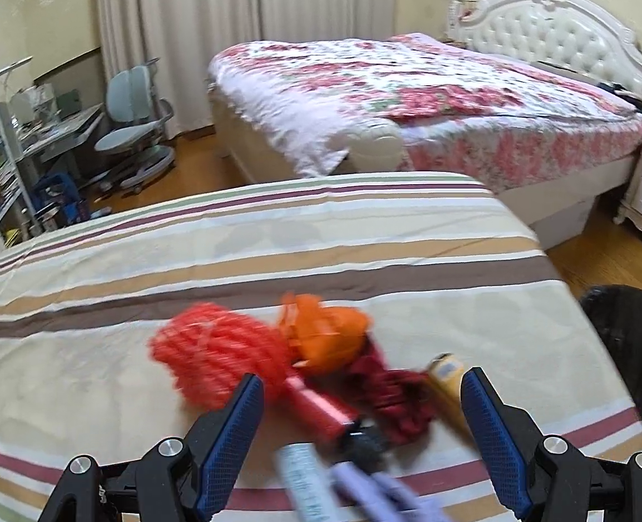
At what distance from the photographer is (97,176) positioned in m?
2.212

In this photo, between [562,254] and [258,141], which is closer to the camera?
[258,141]

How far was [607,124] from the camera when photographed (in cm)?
86.2

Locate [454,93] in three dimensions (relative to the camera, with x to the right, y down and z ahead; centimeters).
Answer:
(29.8, -40.1, 68.7)

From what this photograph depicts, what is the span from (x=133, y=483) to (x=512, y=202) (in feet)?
3.204

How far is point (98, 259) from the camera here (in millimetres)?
310

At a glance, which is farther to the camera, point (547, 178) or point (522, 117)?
point (547, 178)

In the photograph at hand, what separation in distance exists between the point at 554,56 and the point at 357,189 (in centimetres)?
227.7

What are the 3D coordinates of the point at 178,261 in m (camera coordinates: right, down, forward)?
(-0.127, -0.002, 0.287)

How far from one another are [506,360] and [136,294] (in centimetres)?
28.4

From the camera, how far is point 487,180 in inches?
28.35

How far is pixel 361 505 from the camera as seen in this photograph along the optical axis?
0.391 feet

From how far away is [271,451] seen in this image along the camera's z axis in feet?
0.507

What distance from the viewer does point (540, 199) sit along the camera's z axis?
887 mm

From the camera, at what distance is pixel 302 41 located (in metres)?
2.420

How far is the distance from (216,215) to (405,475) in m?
0.293

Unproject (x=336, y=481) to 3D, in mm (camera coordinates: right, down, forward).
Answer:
(4, 99, 131)

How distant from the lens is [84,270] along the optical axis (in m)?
0.297

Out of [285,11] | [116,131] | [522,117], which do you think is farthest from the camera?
[285,11]

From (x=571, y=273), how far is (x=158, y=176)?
93.16 inches

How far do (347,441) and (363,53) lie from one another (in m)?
1.818

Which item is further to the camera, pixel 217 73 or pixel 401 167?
pixel 217 73

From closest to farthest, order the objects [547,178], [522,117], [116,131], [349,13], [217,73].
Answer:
[522,117], [547,178], [217,73], [116,131], [349,13]
